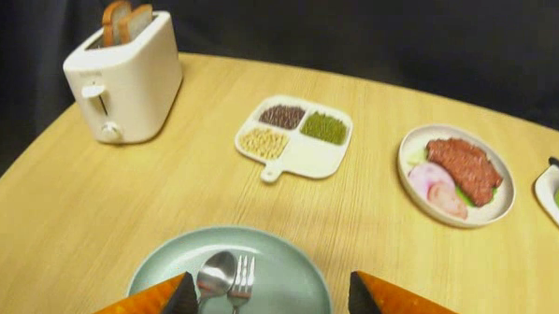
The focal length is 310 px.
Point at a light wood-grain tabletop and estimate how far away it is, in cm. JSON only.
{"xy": [72, 217], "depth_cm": 34.4}
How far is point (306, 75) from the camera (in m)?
0.65
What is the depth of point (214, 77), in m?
0.63
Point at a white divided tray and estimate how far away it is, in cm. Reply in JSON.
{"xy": [294, 138], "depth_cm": 46.2}
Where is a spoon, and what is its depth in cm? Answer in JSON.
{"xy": [215, 275], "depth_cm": 29.2}
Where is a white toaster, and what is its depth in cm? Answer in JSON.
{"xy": [125, 81], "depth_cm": 35.2}
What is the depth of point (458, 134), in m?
0.47
